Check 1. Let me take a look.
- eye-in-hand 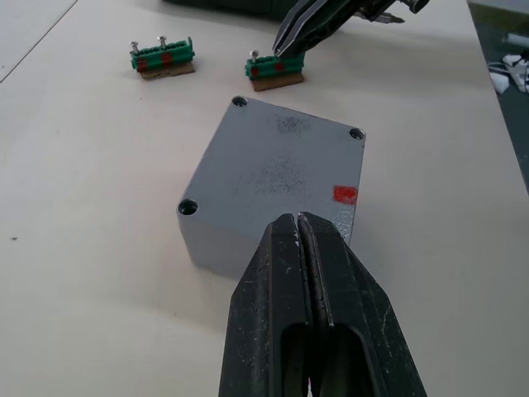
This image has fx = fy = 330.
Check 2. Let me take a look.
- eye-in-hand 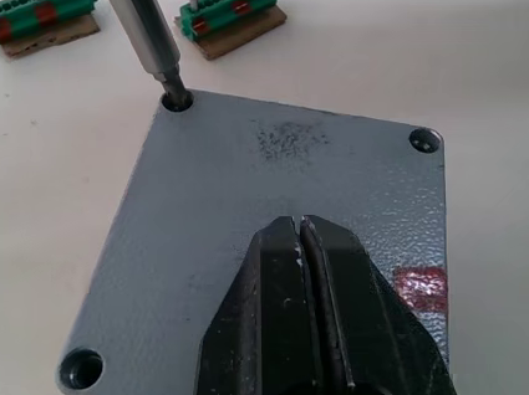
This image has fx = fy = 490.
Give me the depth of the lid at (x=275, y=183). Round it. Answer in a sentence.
In this image, the depth of the lid at (x=275, y=183) is roughly 11 cm.

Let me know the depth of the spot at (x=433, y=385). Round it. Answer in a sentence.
The estimated depth of the spot at (x=433, y=385) from the camera is 6 cm.

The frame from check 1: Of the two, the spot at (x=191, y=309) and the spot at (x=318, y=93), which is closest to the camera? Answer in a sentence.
Of the spot at (x=318, y=93) and the spot at (x=191, y=309), the one nearer the lens is the spot at (x=191, y=309).

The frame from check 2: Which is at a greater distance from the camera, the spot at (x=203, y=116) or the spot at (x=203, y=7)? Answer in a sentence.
Checking the spot at (x=203, y=116) against the spot at (x=203, y=7), the farther from the camera turns out to be the spot at (x=203, y=7).

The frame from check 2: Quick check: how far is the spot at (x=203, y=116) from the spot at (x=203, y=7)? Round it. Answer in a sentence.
Going straight from the spot at (x=203, y=116) to the spot at (x=203, y=7) covers 10 cm.

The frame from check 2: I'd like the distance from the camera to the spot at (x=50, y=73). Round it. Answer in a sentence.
The spot at (x=50, y=73) appears at a camera distance of 20 cm.

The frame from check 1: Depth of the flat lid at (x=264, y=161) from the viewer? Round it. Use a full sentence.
The camera's distance to the flat lid at (x=264, y=161) comes out to 14 cm.

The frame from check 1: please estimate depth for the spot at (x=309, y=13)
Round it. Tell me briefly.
The spot at (x=309, y=13) sits 23 cm from the camera.

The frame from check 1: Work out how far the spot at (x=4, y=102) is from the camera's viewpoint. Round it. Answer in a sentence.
In camera coordinates, the spot at (x=4, y=102) has a depth of 22 cm.

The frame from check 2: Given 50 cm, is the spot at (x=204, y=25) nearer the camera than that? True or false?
True.

